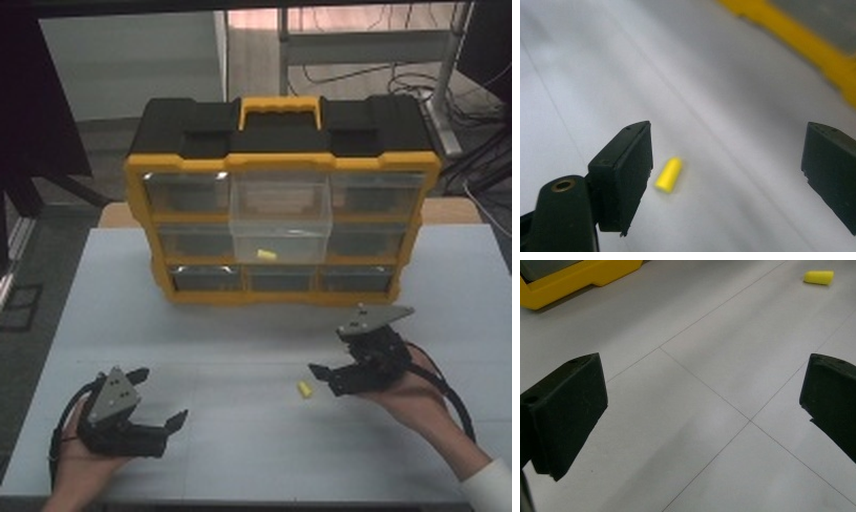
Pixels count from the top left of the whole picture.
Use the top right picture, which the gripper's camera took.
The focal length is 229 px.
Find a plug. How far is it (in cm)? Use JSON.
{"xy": [669, 174], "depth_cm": 15.5}
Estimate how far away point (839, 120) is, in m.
0.185
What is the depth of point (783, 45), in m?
0.228
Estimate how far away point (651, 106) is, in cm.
19.8
